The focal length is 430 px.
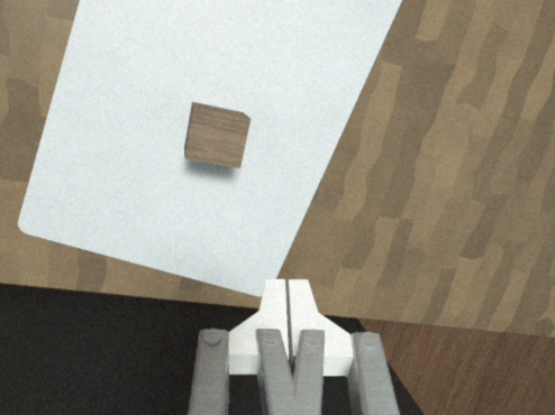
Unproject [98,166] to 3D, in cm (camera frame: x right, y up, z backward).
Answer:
(-16.0, 3.6, -37.3)

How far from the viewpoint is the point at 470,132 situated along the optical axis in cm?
44.5

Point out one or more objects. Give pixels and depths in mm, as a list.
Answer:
- block [216,135]: 343 mm

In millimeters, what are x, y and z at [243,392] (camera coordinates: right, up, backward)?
(-66, -350, -806)

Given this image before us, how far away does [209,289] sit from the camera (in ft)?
1.438

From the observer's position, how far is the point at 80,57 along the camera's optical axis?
342mm

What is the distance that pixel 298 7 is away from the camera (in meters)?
0.367

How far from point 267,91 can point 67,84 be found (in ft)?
0.557

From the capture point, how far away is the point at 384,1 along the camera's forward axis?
38.2 cm

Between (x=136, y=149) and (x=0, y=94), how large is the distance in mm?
114

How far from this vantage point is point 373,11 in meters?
0.383

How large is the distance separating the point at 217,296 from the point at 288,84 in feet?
0.737

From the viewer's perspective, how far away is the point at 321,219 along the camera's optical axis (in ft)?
1.443

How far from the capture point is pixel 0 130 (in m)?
0.346

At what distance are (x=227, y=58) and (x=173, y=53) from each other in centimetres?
4.6
